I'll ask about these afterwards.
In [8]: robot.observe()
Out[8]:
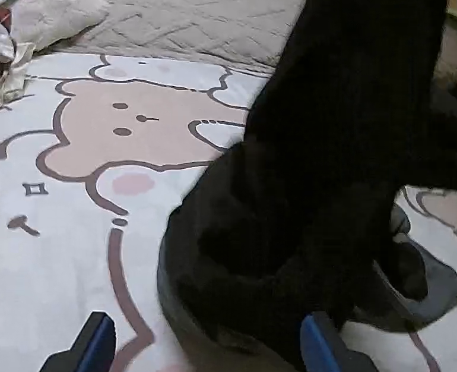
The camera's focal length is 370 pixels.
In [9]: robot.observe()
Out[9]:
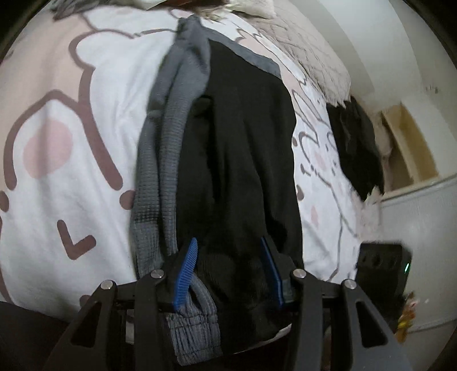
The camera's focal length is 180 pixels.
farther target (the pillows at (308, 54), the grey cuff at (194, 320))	the pillows
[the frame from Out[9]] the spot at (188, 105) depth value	138 millimetres
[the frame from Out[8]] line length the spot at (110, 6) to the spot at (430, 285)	836 millimetres
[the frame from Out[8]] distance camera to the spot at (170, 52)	794 millimetres
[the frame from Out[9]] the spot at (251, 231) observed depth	146 millimetres
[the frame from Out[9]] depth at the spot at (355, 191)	530 millimetres
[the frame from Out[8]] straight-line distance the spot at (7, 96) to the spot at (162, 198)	344 millimetres
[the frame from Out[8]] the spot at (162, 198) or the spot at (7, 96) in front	the spot at (162, 198)
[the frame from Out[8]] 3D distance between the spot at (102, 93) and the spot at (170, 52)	281 millimetres
